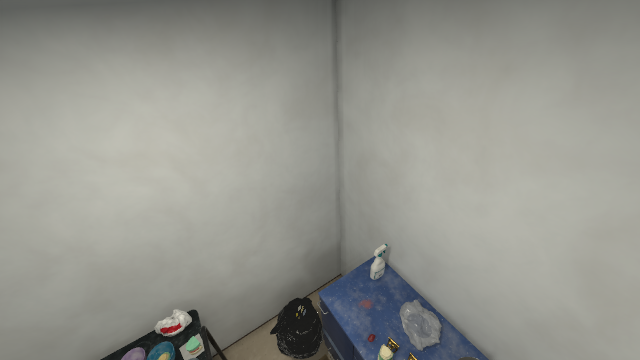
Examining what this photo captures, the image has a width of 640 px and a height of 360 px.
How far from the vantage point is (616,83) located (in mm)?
584

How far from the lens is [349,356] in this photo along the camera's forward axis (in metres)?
1.51

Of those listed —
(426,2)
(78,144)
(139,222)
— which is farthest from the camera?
(139,222)

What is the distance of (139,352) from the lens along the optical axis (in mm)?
1337

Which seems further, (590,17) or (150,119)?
(150,119)

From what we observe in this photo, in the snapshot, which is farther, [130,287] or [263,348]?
[263,348]

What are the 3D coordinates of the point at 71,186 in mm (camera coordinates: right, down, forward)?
(-1010, 26, 1006)

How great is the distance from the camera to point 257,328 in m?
2.19

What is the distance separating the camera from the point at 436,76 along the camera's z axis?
3.108 feet

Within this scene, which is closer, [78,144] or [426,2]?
[426,2]

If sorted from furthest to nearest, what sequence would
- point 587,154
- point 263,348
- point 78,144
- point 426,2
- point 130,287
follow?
point 263,348 > point 130,287 > point 78,144 > point 426,2 > point 587,154

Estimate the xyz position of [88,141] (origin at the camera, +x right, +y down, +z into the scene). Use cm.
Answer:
(-90.7, -15.1, 97.0)

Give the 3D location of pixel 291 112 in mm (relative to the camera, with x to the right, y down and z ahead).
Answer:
(-161, -382, 1400)

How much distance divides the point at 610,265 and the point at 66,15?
182.7 cm

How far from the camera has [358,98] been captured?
1.37 meters

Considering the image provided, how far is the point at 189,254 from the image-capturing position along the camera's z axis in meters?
1.46

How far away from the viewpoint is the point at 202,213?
4.543 ft

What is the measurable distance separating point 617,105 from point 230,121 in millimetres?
1331

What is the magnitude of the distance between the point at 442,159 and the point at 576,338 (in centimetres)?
76.5

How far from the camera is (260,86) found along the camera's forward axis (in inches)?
48.74

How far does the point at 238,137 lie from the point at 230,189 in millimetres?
311

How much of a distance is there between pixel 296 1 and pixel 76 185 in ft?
4.06

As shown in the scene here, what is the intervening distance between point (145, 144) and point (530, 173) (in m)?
1.48
